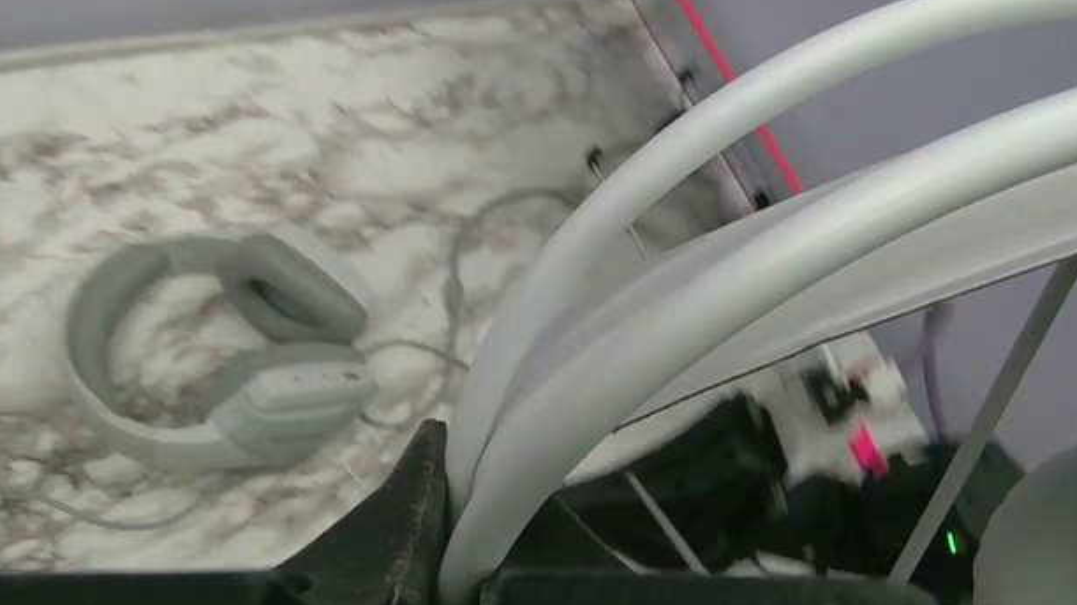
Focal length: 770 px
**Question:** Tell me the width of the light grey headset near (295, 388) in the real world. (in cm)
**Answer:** 18.7

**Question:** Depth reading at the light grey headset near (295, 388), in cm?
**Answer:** 49.7

